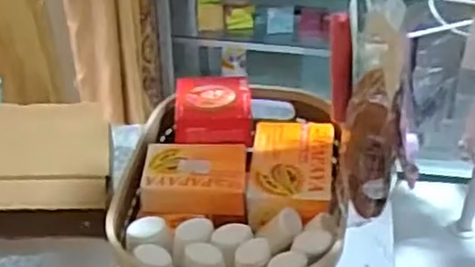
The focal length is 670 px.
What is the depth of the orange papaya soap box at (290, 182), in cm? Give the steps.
Opposite edges: (261, 121), (261, 227)
True size ≈ 8.2 cm
Size in pixels = 227 − 121 = 106 px
Depth = focal length × true size ÷ size in pixels = 670 × 8.2 ÷ 106 = 51.8 cm
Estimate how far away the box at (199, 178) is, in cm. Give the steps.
Opposite edges: (140, 182), (246, 182)
True size ≈ 7.9 cm
Size in pixels = 246 − 140 = 106 px
Depth = focal length × true size ÷ size in pixels = 670 × 7.9 ÷ 106 = 49.9 cm
